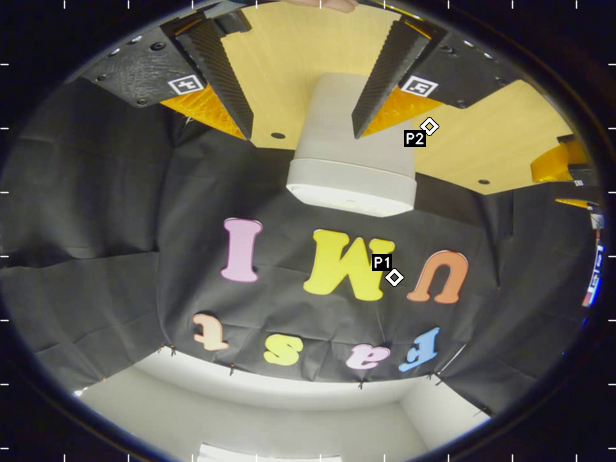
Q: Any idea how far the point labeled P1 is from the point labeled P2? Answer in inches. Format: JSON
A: {"estimate_in": 27.5}
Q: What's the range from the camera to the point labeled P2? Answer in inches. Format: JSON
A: {"estimate_in": 15.8}
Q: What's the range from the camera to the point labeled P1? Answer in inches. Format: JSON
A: {"estimate_in": 32.8}
